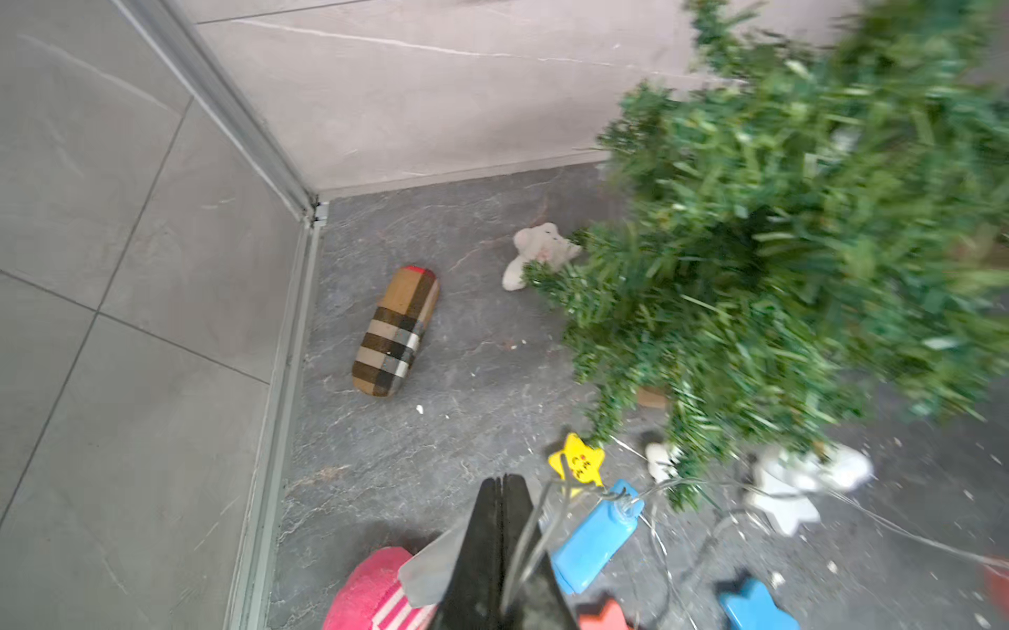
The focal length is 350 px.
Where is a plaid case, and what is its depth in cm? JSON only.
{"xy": [404, 309], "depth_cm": 43.0}
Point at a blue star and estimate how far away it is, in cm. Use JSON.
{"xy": [751, 609], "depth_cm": 30.4}
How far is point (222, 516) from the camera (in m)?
0.39
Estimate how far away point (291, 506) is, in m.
0.38
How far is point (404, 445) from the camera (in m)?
0.40
